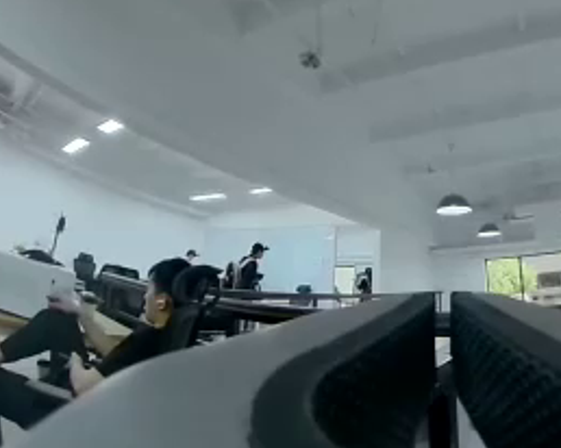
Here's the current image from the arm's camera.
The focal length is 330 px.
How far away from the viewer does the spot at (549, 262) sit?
It's about 500.2 cm away.

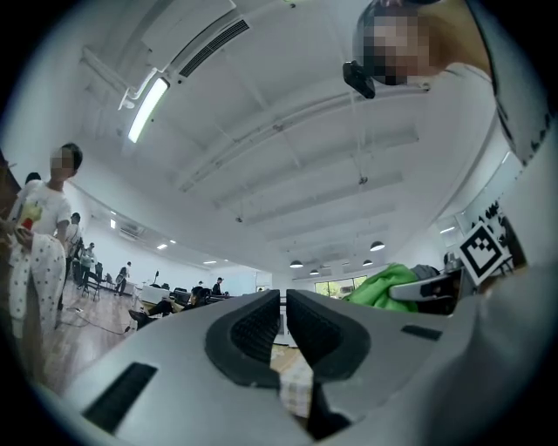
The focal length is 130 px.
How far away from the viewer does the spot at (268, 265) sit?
It's about 581.2 cm away.

